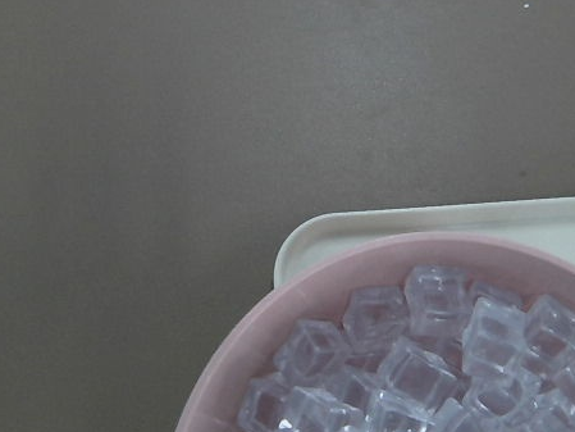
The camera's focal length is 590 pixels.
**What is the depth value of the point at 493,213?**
The picture puts the point at 493,213 at a depth of 324mm.

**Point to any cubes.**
442,418

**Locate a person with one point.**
This photo doesn't show any person.

